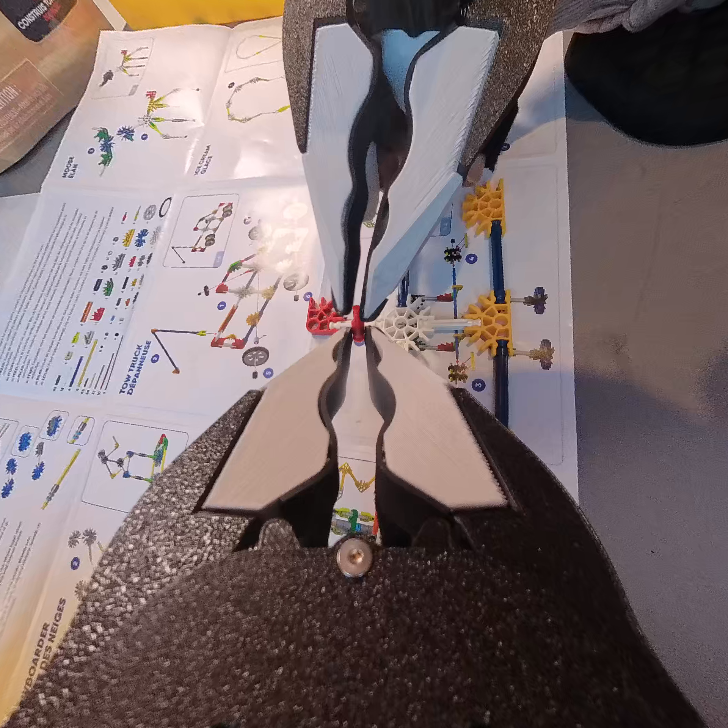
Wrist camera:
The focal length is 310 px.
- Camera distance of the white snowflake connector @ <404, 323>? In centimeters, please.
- 18.1 centimeters.
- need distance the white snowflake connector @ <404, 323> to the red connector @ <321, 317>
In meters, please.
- 0.051 meters.
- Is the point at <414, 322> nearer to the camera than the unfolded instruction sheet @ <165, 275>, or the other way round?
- The point at <414, 322>.
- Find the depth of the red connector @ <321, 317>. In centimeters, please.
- 19.0 centimeters.
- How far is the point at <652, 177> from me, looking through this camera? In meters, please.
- 0.172 meters.
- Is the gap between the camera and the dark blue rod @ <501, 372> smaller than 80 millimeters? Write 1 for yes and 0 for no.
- 0
